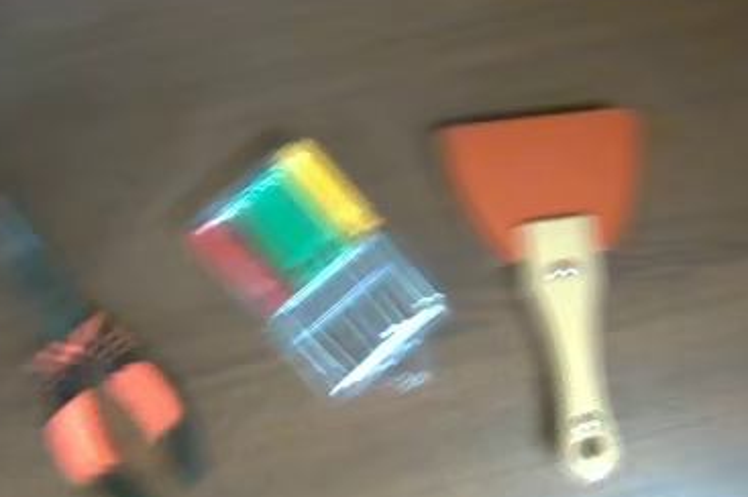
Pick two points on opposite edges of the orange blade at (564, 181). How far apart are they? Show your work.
True size ≈ 9.2 cm
Opposite edges: (458, 195), (638, 173)
Size in the image = sqrt((638 - 458)^2 + (195 - 173)^2) = 181 px
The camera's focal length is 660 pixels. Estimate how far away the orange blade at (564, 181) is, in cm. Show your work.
Distance from the camera = focal length * true size / size in the image = 660 * 9.2 / 181 = 33.5 cm
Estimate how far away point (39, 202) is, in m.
0.325
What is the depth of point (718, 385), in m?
0.342
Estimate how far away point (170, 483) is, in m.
0.319
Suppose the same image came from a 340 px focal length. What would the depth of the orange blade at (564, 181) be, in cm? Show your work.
Distance from the camera = focal length * true size / size in the image = 340 * 9.2 / 181 = 17.3 cm
